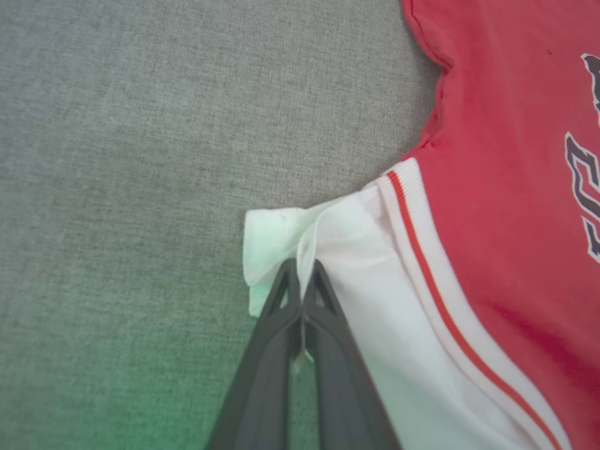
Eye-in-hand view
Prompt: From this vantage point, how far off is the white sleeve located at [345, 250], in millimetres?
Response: 108 millimetres or so.

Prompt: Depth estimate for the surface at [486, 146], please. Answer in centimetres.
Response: 13.1 centimetres, roughly.

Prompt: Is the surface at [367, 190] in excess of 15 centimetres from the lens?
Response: No

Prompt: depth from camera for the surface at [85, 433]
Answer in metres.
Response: The camera is 0.087 metres from the surface at [85, 433].

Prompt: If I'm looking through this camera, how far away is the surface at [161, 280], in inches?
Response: It's roughly 3.9 inches from the lens.

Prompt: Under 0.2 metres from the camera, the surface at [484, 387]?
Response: Yes

